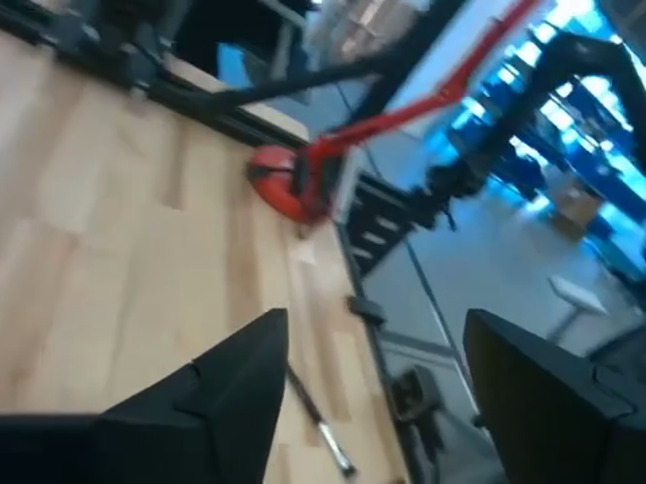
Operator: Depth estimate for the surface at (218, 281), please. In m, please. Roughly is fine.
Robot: 0.45 meters
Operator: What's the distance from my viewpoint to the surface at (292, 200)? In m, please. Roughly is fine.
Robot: 0.60 meters
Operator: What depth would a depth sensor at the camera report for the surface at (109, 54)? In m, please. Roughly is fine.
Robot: 0.57 meters
